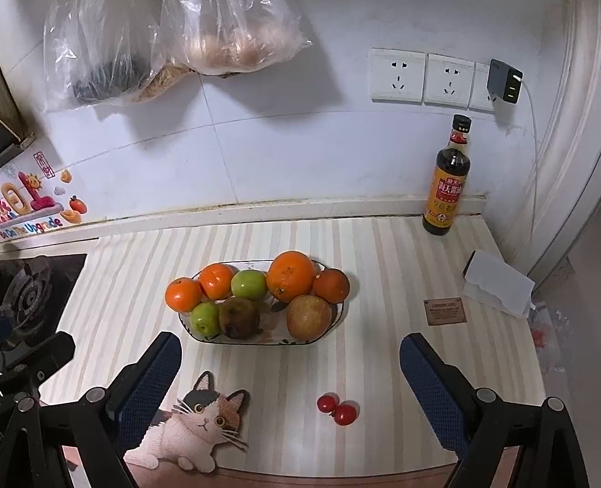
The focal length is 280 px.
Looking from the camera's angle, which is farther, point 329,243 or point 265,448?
point 329,243

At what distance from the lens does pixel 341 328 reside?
16.96 inches

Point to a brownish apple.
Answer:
[239, 317]

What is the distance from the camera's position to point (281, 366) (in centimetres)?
39.7

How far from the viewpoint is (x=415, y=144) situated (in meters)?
0.47

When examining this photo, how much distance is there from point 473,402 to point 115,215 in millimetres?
760

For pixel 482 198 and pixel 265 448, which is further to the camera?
pixel 482 198

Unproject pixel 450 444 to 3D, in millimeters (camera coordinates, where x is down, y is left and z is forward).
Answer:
(60, -47, 61)

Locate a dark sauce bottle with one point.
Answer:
(447, 181)

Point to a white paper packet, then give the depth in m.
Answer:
(500, 289), 0.417 m

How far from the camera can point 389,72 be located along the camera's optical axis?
1.187ft

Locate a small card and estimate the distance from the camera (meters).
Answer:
[445,310], 0.427 meters

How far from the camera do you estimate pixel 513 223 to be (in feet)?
1.56

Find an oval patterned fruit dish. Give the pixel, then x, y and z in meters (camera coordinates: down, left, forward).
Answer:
[275,324], at (0.128, 0.039, 0.437)

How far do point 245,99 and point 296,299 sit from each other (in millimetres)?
323

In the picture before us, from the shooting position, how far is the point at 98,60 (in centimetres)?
23.4

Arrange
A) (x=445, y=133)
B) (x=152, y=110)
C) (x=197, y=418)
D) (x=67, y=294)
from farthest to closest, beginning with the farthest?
(x=67, y=294), (x=445, y=133), (x=152, y=110), (x=197, y=418)

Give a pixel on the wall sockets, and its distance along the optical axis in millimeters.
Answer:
(422, 78), 362 millimeters

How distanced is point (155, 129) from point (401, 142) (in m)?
0.44

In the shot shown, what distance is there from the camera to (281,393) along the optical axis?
36.8 cm

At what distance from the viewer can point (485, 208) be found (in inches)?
21.84

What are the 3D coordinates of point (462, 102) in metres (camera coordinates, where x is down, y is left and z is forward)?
(-0.243, -0.279, 0.382)

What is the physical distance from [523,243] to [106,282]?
0.91m
